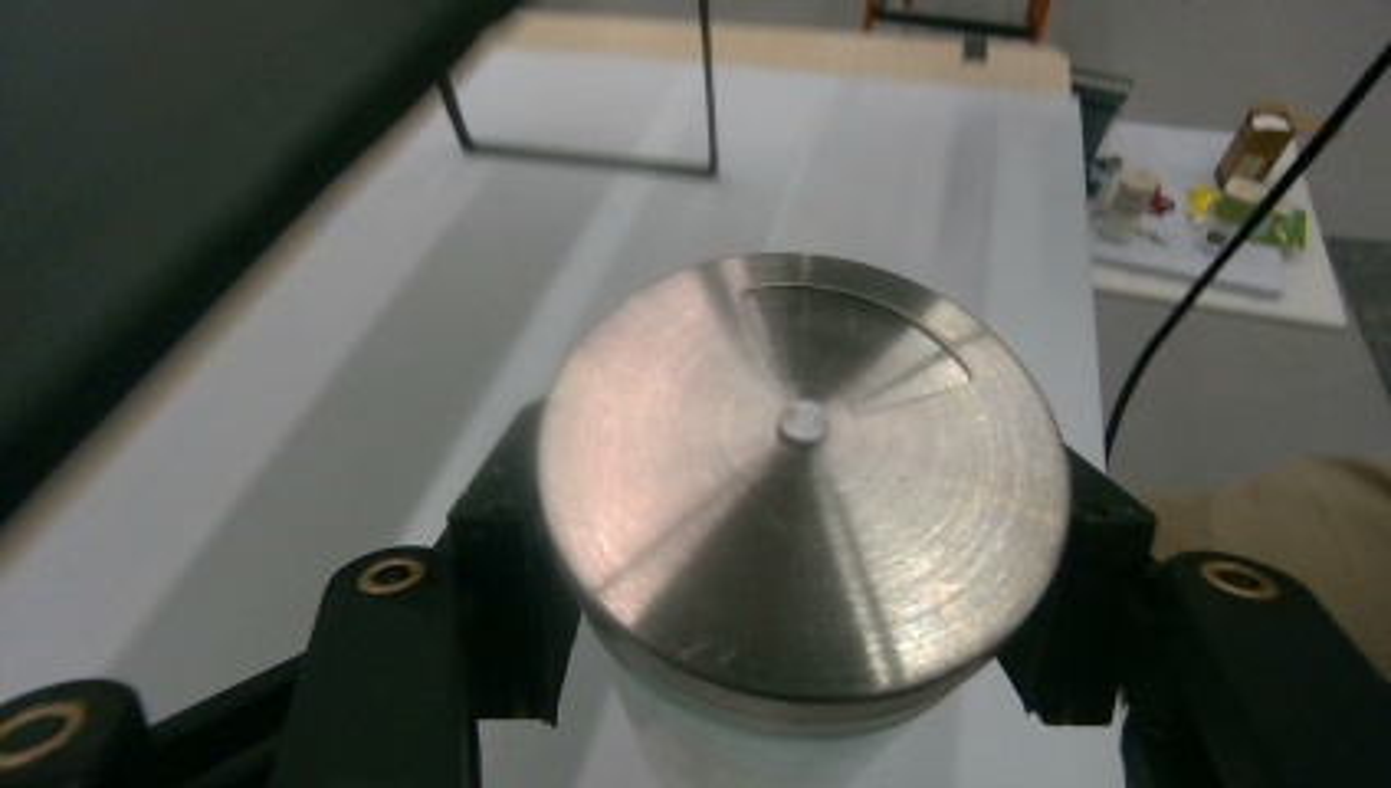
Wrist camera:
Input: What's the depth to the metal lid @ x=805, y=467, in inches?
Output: 2.9
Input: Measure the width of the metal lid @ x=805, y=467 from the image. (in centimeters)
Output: 5.4
